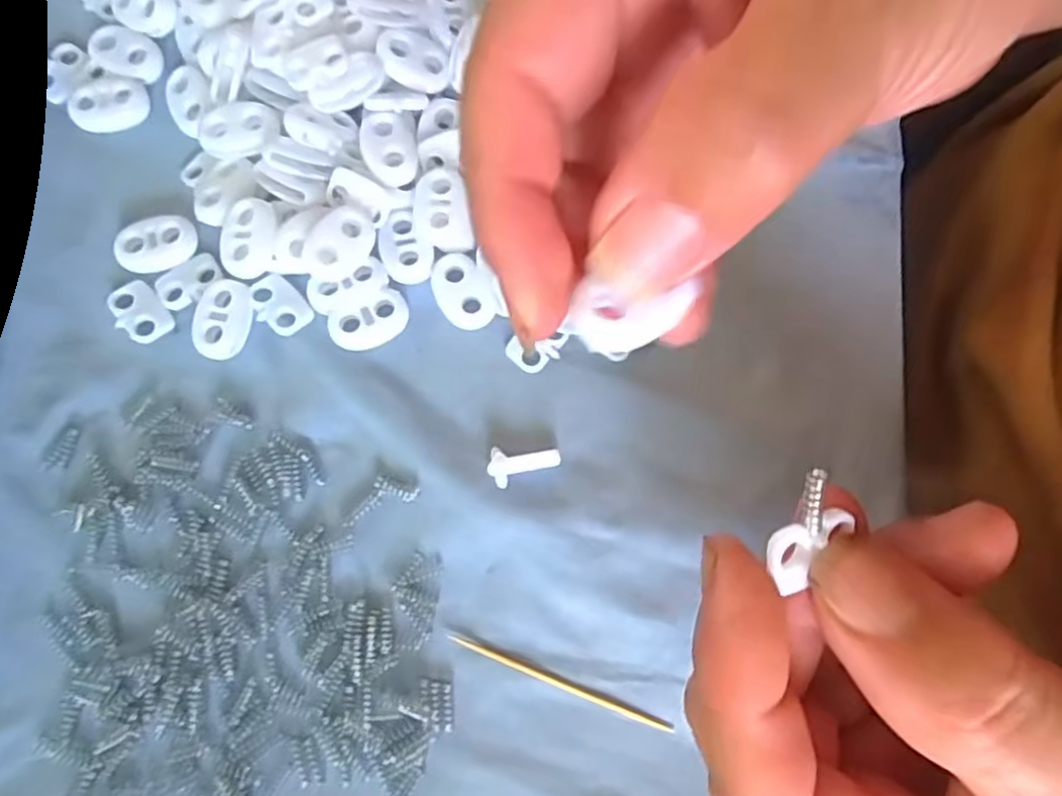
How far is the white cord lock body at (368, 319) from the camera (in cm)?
19.6
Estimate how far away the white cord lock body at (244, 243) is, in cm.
19.6
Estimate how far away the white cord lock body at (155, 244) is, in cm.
20.1
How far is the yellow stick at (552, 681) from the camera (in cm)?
18.1
